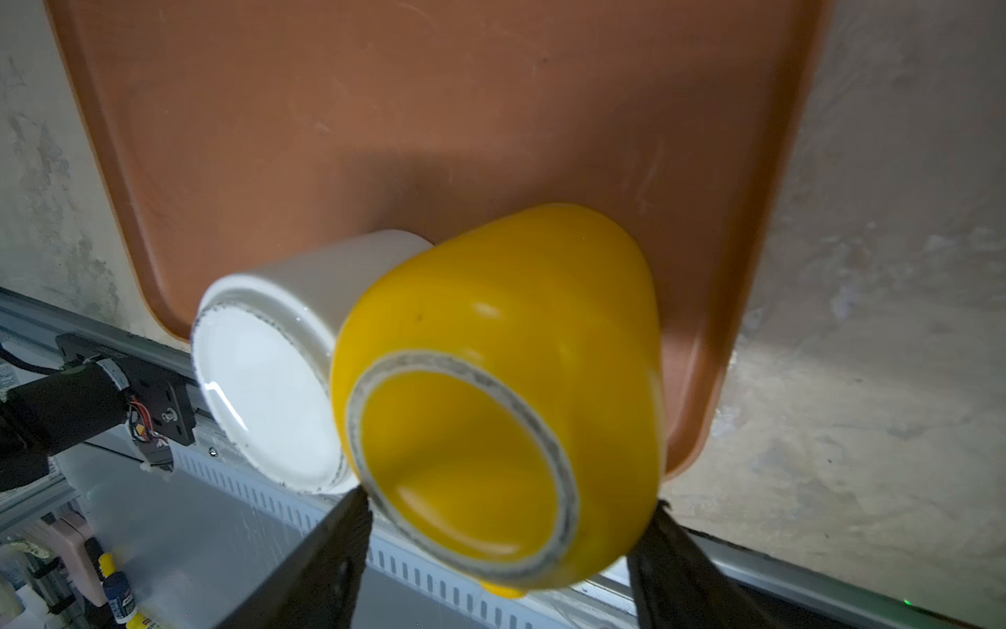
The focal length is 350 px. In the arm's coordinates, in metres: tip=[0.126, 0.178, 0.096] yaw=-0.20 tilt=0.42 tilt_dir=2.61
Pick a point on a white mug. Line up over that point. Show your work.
White mug: at (261, 381)
Spot straight below the gripper: (493, 512)
Error right in the image: about -0.081 m
Error up in the image: about 0.020 m
Image right, in the arm's axes = (cos(yaw), sin(yaw)) = (cos(-0.20), sin(-0.20)) = (0.980, -0.199)
Image up, in the arm's axes = (-sin(yaw), cos(yaw)) = (0.199, 0.980)
Move = error right * image right + error up * image up = -0.081 * (0.980, -0.199) + 0.020 * (0.199, 0.980) = (-0.075, 0.036) m
New position = tip + move = (0.126, 0.178) + (-0.075, 0.036) = (0.051, 0.214) m
Length of the move = sqrt((-0.075)^2 + 0.036^2) = 0.083 m
Lined up before the move (within 0.02 m)? 0.083 >= 0.02, so no
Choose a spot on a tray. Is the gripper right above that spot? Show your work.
Tray: at (381, 109)
Spot straight below the gripper: (493, 512)
Error right in the image: about -0.086 m
Error up in the image: about 0.107 m
Image right, in the arm's axes = (cos(yaw), sin(yaw)) = (cos(-0.20), sin(-0.20)) = (0.980, -0.199)
Image up, in the arm's axes = (-sin(yaw), cos(yaw)) = (0.199, 0.980)
Move = error right * image right + error up * image up = -0.086 * (0.980, -0.199) + 0.107 * (0.199, 0.980) = (-0.063, 0.122) m
New position = tip + move = (0.126, 0.178) + (-0.063, 0.122) = (0.063, 0.300) m
Length of the move = sqrt((-0.063)^2 + 0.122^2) = 0.137 m
Lined up (within 0.02 m)? 0.137 >= 0.02, so no
